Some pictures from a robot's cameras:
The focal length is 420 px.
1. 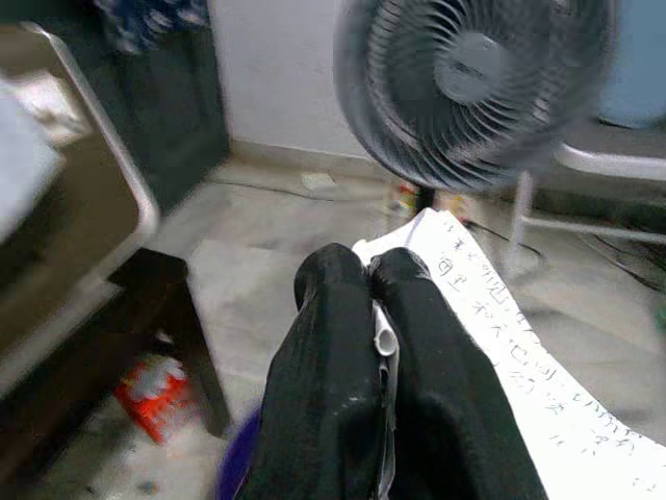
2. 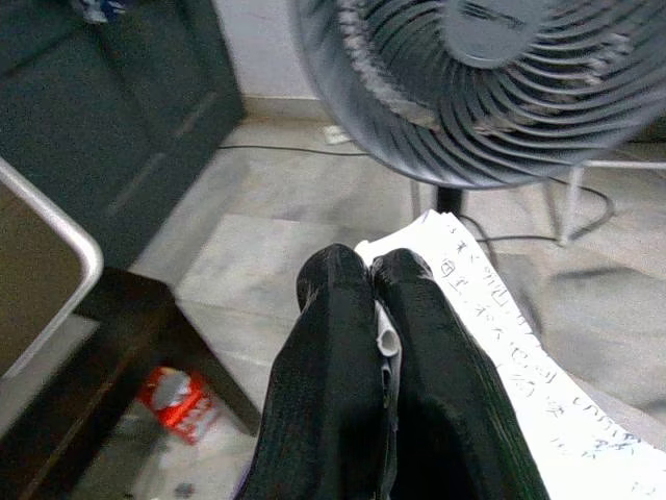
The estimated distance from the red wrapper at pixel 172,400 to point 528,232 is 849 millimeters.
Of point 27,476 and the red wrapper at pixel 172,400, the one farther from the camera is the red wrapper at pixel 172,400.
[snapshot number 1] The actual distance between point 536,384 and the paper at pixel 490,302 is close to 23 millimeters.
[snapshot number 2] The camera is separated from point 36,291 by 327 millimeters.
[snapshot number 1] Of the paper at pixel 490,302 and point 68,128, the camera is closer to the paper at pixel 490,302.
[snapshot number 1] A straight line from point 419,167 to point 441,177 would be 27 millimeters long.
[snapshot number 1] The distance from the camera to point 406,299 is 72 millimeters.
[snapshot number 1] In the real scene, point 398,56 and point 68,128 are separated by 321 millimeters, point to point.
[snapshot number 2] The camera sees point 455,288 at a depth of 106 millimeters.
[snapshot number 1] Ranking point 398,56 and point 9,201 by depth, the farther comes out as point 398,56.
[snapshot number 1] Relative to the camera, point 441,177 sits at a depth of 469 millimeters.
